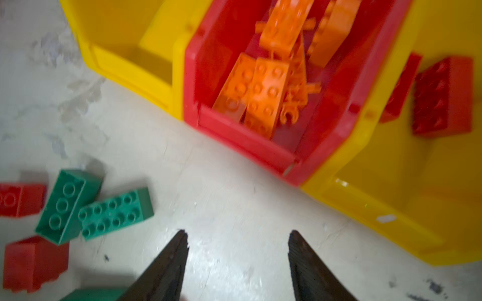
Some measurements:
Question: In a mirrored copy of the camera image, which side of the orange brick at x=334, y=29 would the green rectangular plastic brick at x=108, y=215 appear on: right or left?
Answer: Right

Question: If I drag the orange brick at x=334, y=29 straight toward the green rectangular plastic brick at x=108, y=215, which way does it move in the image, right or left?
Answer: Left

